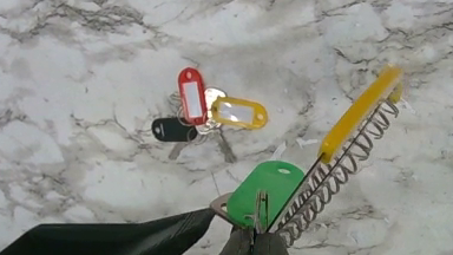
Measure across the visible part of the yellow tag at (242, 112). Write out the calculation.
Actual size: about 4.9 cm
Edge pixels: (211, 107), (267, 117)
Size in pixels = sqrt((267 - 211)^2 + (117 - 107)^2) = 57 px
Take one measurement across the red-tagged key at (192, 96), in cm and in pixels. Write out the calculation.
Actual size: about 4.8 cm
Edge pixels: (187, 67), (198, 124)
Size in pixels = sqrt((198 - 187)^2 + (124 - 67)^2) = 58 px
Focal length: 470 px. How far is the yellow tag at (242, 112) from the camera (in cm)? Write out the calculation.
Depth = focal length * actual size / size in pixels = 470 * 4.9 / 57 = 40.4 cm
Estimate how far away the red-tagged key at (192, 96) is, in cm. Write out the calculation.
Depth = focal length * actual size / size in pixels = 470 * 4.8 / 58 = 38.9 cm
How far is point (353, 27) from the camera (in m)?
0.334
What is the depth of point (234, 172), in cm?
41.8
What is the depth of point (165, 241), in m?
0.146
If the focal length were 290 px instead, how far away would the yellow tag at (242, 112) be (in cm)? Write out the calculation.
Depth = focal length * actual size / size in pixels = 290 * 4.9 / 57 = 24.9 cm
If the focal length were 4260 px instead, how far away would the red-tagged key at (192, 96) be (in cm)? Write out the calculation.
Depth = focal length * actual size / size in pixels = 4260 * 4.8 / 58 = 352.6 cm
